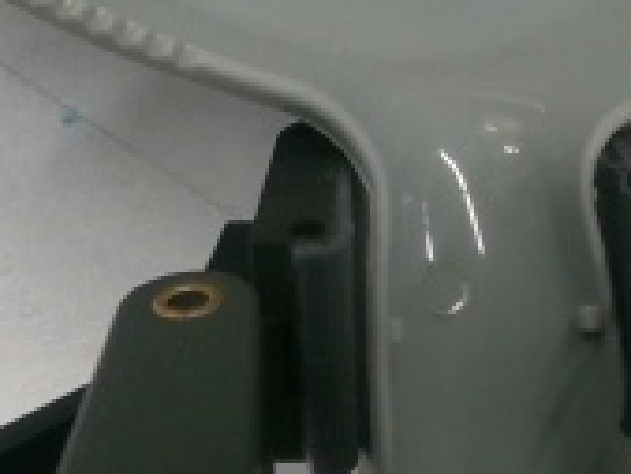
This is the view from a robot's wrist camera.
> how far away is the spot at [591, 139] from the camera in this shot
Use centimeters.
approx. 9.7 cm
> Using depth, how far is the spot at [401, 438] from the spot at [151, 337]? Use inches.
approx. 1.1 in
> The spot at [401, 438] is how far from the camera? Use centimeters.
approx. 8.4 cm
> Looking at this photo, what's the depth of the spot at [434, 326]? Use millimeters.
approx. 90 mm
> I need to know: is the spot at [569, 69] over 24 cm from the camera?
no
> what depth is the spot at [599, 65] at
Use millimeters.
approx. 111 mm
